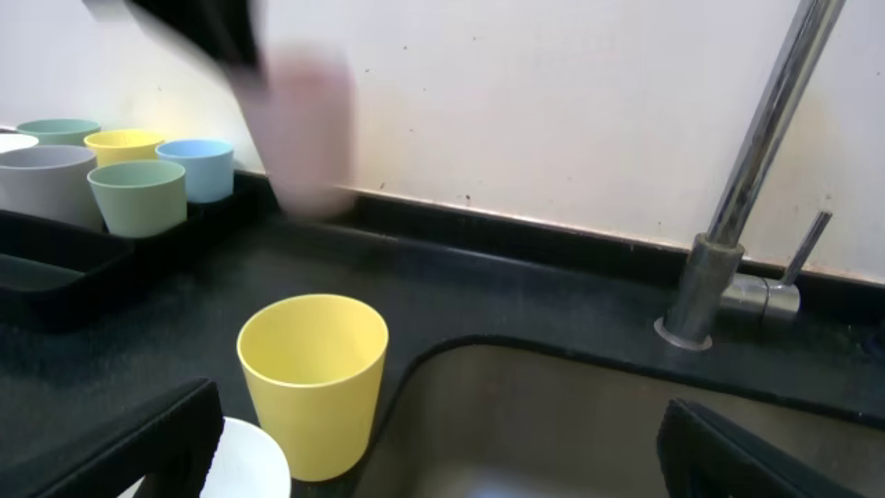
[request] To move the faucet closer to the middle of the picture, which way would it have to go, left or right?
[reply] Left
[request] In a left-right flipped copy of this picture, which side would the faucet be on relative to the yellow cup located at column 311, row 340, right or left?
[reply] Left
